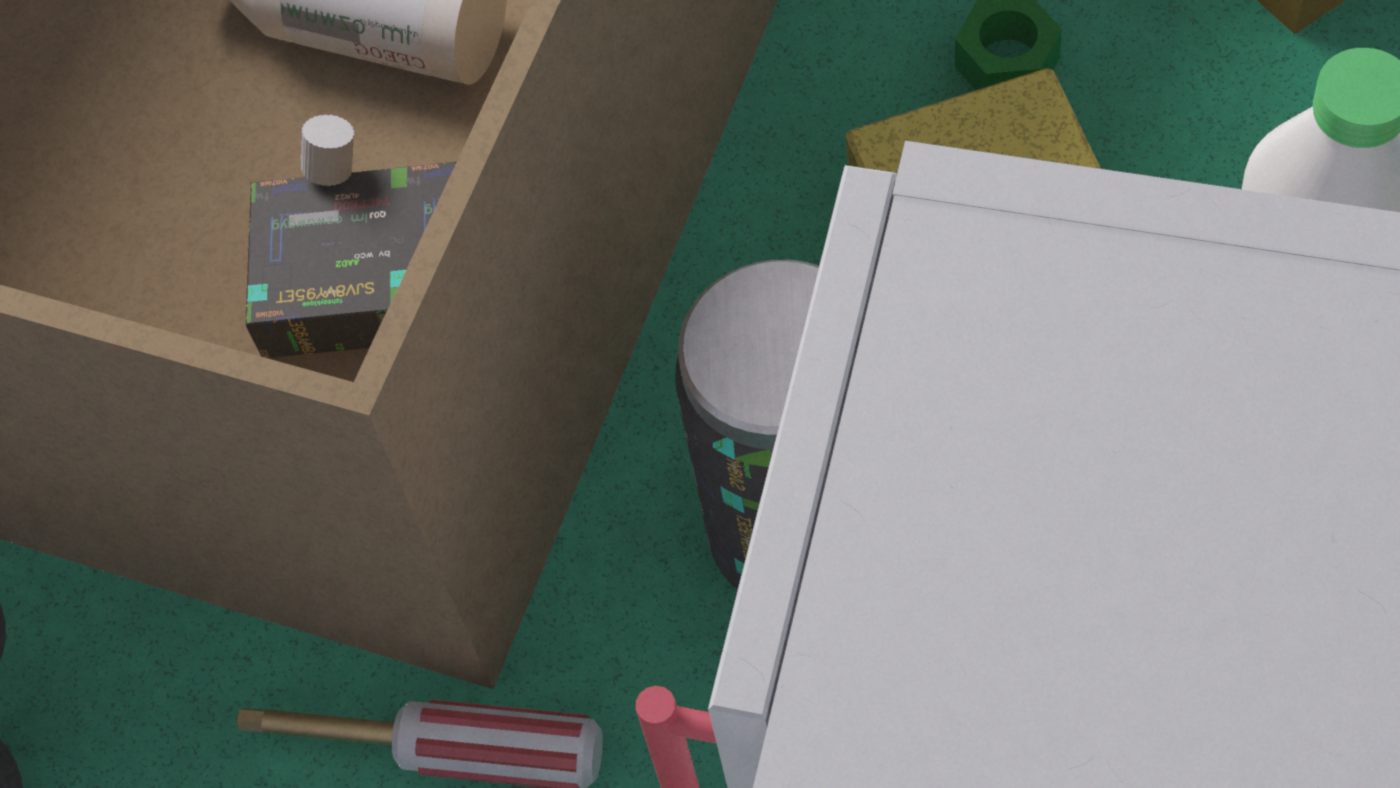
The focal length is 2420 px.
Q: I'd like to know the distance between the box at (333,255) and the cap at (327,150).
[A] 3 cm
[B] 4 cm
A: B
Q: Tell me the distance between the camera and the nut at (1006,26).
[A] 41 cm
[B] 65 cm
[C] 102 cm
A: C
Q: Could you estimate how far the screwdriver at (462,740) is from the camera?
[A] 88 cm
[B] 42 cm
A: A
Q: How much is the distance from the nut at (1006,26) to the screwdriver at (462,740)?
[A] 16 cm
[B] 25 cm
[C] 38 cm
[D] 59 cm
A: C
